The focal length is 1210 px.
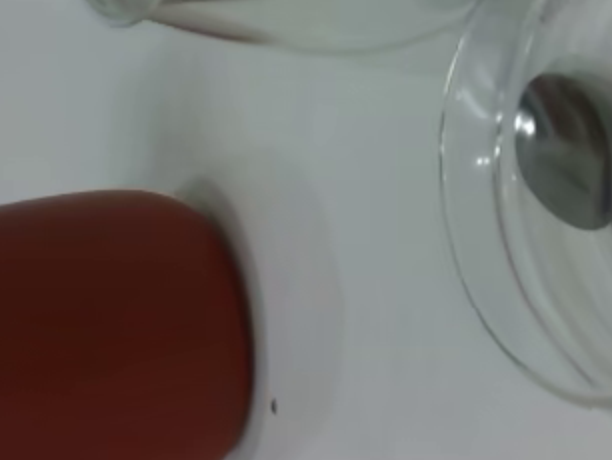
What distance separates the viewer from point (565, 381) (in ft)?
0.747

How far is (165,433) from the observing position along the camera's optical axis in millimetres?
335

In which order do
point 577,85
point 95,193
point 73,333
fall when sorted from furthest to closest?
point 95,193
point 73,333
point 577,85

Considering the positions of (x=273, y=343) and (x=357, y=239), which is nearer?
(x=357, y=239)

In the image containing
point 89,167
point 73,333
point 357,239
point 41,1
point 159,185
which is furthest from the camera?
point 41,1

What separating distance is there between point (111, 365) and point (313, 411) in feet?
0.178

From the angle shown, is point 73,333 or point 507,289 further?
point 73,333

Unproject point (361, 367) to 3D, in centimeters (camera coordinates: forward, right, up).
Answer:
(29.8, 1.3, -3.3)

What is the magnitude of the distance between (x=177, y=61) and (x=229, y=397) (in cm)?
11.5

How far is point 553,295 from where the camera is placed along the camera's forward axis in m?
0.227

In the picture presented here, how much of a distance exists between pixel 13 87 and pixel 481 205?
0.384 meters

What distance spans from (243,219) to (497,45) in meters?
0.132

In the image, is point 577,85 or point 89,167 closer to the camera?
point 577,85

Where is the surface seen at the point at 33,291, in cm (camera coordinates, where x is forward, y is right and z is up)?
(32.1, -7.1, -1.6)

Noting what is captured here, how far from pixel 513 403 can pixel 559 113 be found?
0.214 feet

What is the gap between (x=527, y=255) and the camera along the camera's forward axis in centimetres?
23.4

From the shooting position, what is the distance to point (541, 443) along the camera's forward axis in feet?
0.777

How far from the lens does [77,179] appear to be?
1.629 ft

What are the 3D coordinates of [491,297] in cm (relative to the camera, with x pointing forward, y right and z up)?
(24.7, 3.7, -1.4)

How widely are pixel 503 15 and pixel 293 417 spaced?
0.459 ft

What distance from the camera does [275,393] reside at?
341 millimetres

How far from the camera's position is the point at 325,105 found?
0.305 meters

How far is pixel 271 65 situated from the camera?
0.331m
